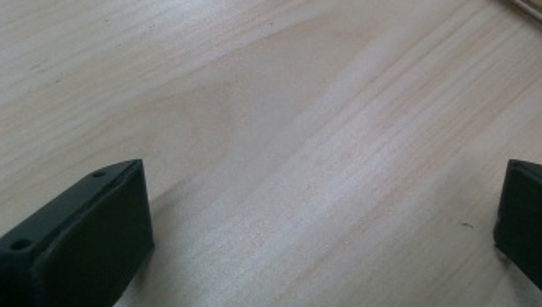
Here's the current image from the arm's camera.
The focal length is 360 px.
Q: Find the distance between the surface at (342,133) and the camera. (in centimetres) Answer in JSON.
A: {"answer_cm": 11.2}
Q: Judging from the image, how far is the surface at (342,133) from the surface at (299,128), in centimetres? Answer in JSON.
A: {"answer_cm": 1.4}
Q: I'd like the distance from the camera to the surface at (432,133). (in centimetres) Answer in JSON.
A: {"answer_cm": 11.0}
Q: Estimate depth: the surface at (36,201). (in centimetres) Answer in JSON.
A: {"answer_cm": 10.7}
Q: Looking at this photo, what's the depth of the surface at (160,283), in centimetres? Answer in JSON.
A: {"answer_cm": 9.5}
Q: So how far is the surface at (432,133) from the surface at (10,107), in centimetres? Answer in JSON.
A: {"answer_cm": 13.9}
